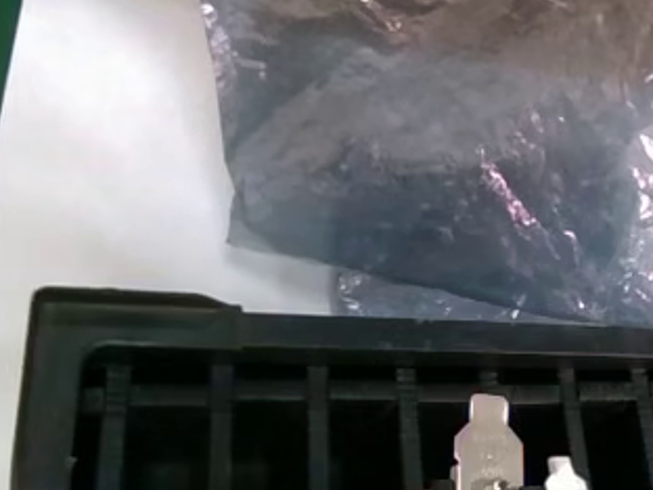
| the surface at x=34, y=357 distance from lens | 30 cm |
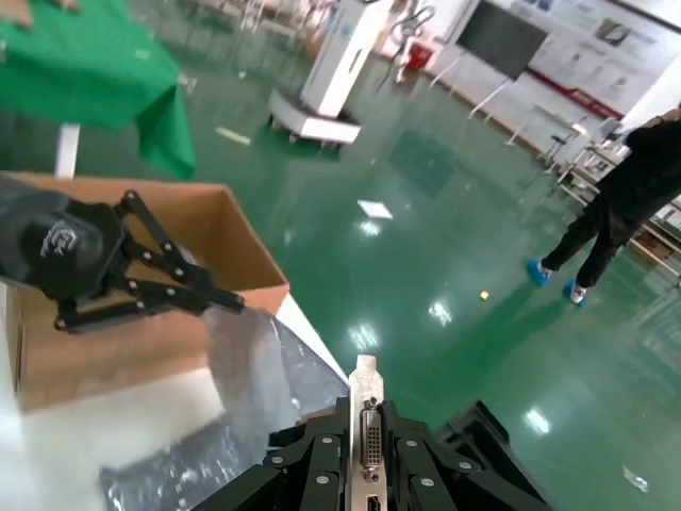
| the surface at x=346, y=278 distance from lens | 221 cm |
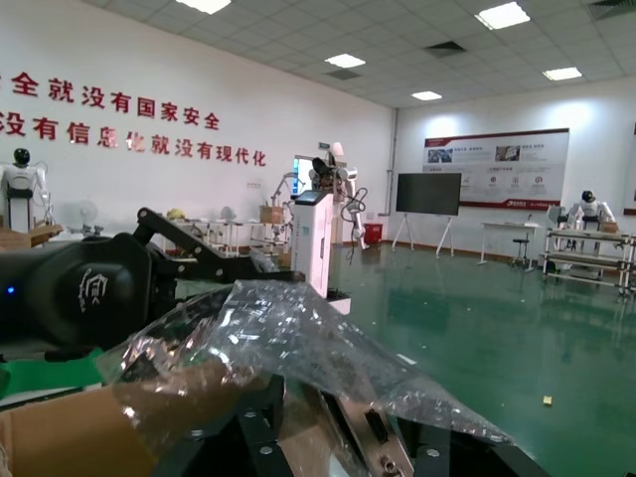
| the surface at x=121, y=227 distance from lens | 557 cm |
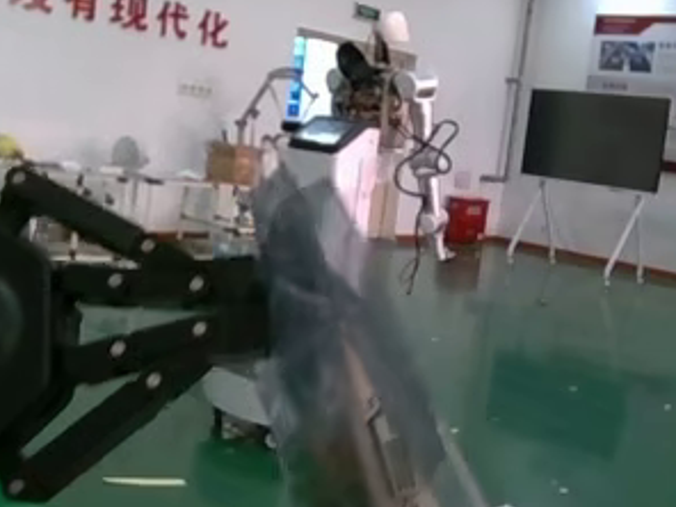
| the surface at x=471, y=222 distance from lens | 797 cm |
